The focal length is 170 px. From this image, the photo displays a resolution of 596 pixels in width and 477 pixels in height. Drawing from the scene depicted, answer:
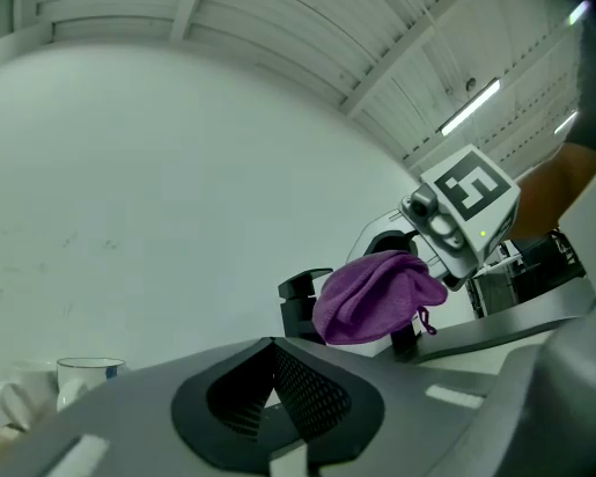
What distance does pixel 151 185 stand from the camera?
24.5 cm

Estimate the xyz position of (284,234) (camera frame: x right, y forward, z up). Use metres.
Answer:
(-0.030, 0.375, 0.009)

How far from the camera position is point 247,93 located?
0.722 meters

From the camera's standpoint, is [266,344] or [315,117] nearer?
[266,344]

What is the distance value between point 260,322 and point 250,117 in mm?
689

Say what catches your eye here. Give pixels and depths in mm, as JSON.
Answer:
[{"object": "cloth", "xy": [375, 298], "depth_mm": 126}, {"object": "faucet", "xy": [301, 302], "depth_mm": 232}]

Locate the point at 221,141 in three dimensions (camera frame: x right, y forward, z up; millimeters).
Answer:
(-197, 415, 266)

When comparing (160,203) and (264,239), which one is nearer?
(160,203)

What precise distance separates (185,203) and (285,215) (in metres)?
0.216

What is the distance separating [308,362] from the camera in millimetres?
67

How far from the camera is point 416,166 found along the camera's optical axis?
2.985 m

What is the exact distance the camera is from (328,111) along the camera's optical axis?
1.488 meters

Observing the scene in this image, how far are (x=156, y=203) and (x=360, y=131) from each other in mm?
2314

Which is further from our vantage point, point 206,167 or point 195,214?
point 206,167

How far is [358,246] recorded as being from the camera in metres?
0.205

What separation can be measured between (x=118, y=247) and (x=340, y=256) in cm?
46.5

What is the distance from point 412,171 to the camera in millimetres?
3051

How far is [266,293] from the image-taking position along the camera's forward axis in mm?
284
